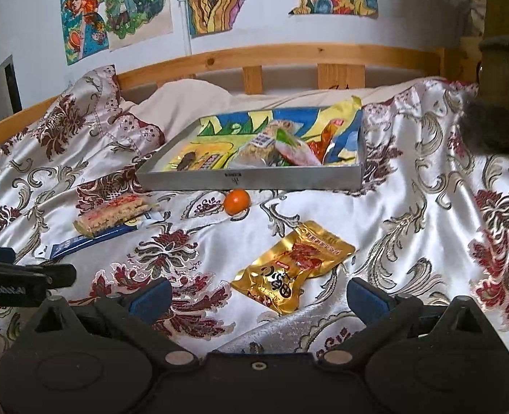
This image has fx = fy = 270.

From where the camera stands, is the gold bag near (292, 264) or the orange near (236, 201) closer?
gold bag
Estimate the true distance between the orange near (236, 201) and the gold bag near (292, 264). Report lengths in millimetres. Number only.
121
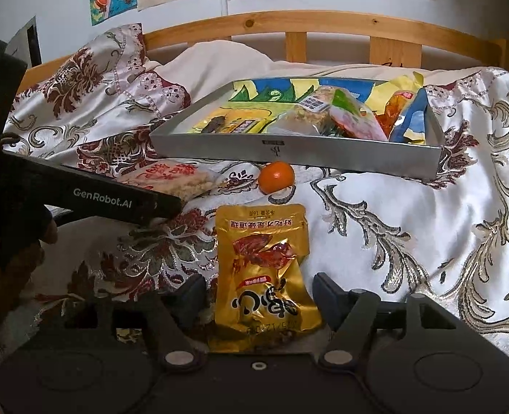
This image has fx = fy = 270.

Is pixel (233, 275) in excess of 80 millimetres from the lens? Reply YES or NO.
YES
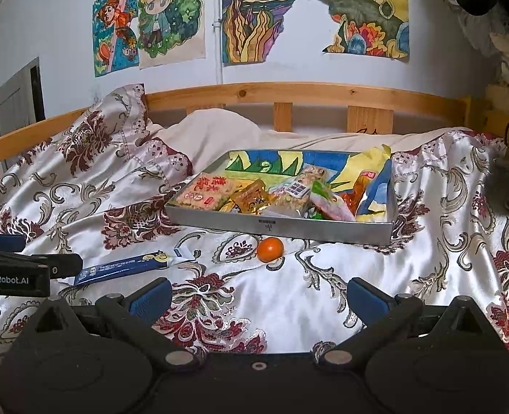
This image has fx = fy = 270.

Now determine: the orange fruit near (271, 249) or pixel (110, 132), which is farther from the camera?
pixel (110, 132)
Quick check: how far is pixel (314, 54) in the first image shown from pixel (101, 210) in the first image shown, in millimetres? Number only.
569
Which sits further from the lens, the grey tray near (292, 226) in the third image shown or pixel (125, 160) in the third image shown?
pixel (125, 160) in the third image shown
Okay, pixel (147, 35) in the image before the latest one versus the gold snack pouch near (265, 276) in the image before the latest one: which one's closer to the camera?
gold snack pouch near (265, 276) in the image before the latest one
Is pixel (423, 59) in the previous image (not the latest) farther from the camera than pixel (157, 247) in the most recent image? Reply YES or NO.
YES
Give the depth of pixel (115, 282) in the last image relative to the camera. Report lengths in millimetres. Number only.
298
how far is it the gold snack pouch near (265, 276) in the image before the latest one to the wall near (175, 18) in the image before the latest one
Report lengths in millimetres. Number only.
796
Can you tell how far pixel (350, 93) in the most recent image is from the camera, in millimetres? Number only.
596
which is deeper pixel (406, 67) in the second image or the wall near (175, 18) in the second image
wall near (175, 18) in the second image
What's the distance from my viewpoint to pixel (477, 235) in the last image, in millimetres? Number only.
250
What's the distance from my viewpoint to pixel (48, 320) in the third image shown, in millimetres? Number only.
63
